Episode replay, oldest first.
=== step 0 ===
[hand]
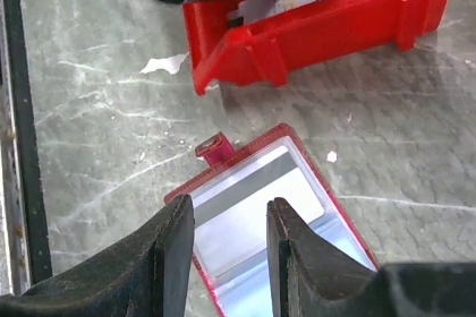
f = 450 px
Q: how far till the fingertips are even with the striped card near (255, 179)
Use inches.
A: 3.8 in
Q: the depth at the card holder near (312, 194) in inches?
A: 11.4 in
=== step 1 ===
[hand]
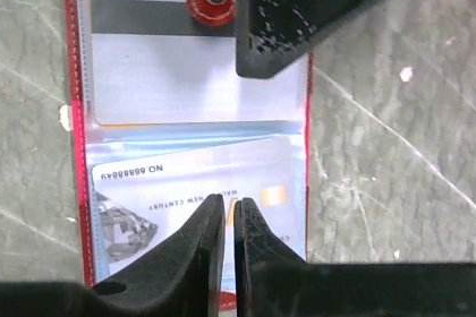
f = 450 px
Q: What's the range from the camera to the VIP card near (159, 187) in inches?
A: 7.3 in
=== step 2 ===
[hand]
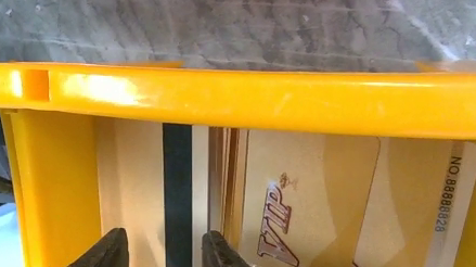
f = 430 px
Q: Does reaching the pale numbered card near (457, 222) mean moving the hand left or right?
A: Right
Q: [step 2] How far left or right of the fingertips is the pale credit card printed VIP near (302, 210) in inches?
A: Right by 1.7 in
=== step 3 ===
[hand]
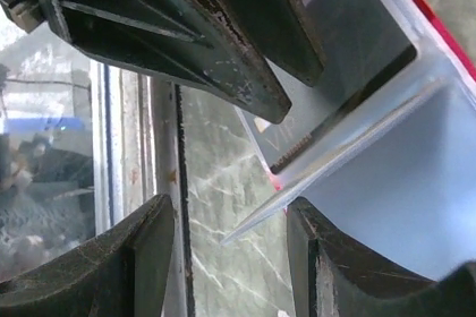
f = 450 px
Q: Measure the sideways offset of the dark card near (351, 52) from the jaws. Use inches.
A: Right by 1.8 in
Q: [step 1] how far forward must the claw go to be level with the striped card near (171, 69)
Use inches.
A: 2.2 in
